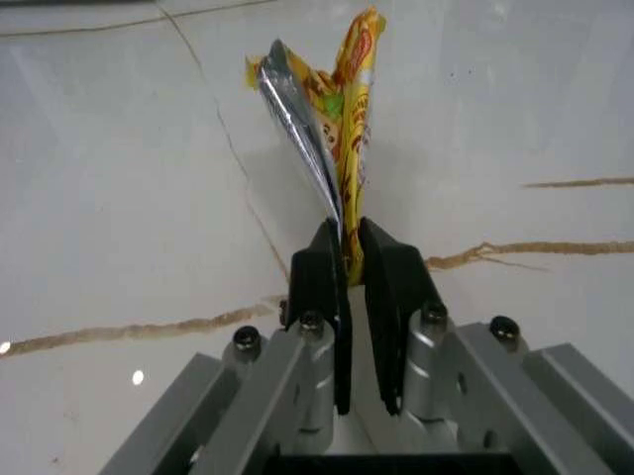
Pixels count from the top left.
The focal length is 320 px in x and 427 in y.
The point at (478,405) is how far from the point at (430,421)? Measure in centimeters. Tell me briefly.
~2.2 centimetres
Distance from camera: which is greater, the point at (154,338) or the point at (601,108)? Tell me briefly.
The point at (601,108).
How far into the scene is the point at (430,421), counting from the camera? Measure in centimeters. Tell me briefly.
I'd say 8.6 centimetres.
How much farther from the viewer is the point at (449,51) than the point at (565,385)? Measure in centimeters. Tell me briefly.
About 16.1 centimetres.
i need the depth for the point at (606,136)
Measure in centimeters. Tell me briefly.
Estimated at 16.4 centimetres.
